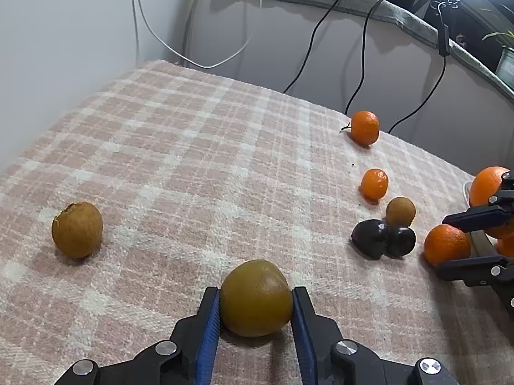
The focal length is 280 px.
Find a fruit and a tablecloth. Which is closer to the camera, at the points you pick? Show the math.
Fruit: at (255, 304), depth ≈ 10.4 cm
Tablecloth: at (179, 157), depth ≈ 19.1 cm
Comparison: 10.4 < 19.1
Answer: fruit
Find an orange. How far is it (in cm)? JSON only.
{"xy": [445, 243], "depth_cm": 16.5}
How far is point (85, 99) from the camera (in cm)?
21.7
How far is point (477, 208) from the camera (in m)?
0.16
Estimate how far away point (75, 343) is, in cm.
9.1
